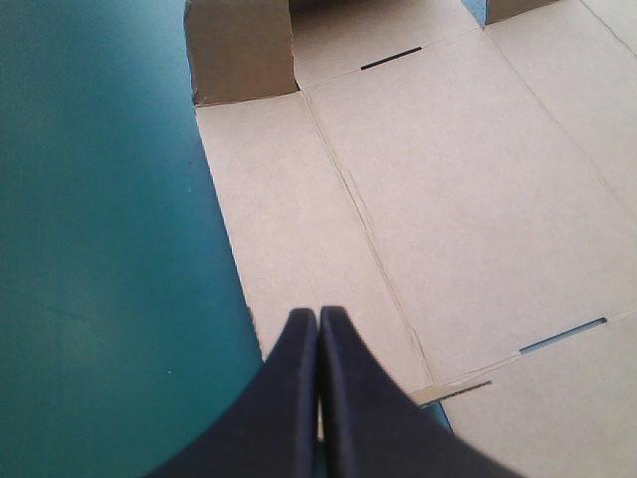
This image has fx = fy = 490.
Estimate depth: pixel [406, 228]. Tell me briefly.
From the viewpoint of this photo, pixel [406, 228] is 358 mm away.
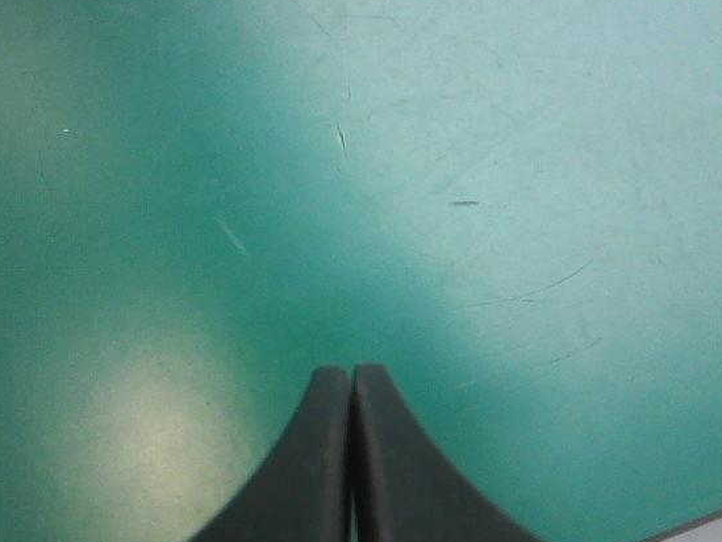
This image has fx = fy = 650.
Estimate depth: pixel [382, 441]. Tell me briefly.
From the viewpoint of this photo, pixel [382, 441] is 90 mm away.
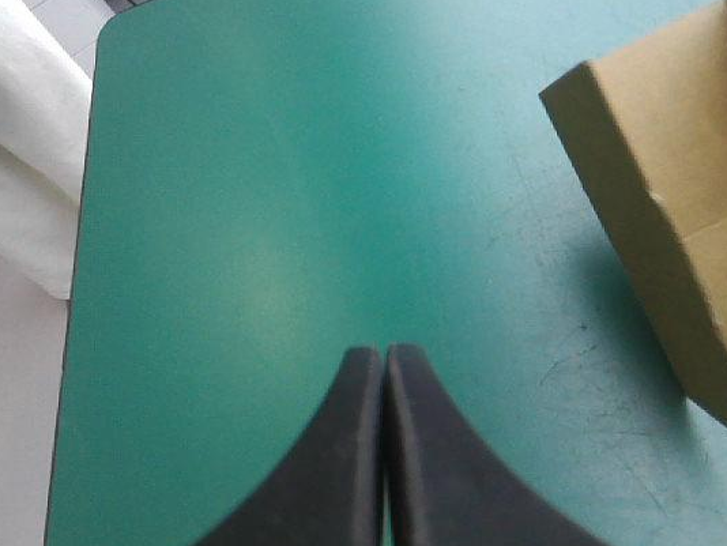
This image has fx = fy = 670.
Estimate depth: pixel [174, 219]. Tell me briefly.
From the viewpoint of this photo, pixel [174, 219] is 515 mm away.
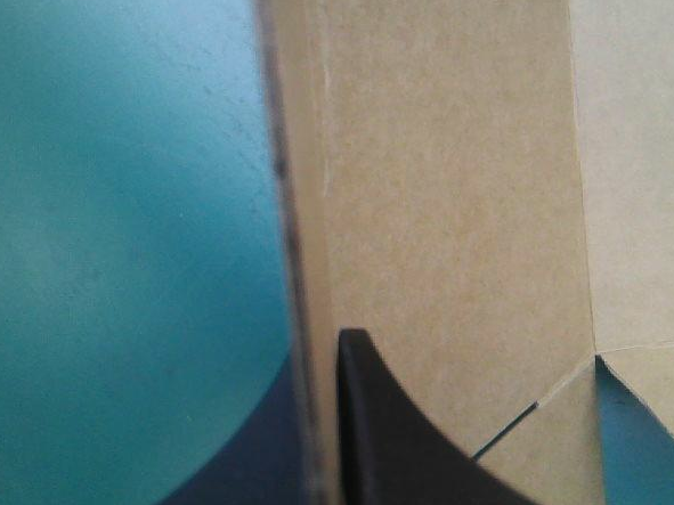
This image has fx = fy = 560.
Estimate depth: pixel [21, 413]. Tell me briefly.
From the viewpoint of this photo, pixel [21, 413] is 358 mm away.
